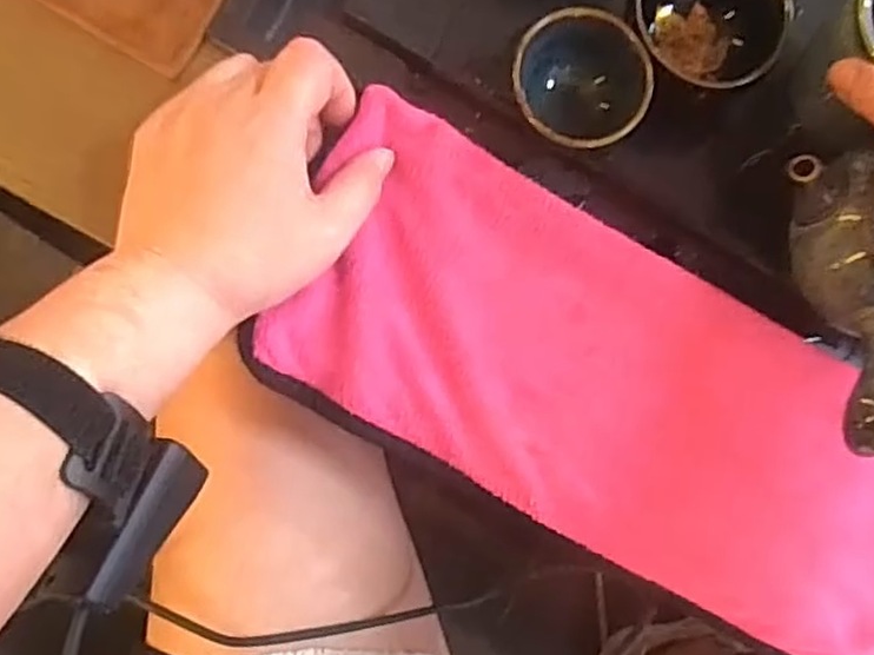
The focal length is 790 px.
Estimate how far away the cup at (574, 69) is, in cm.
36.7
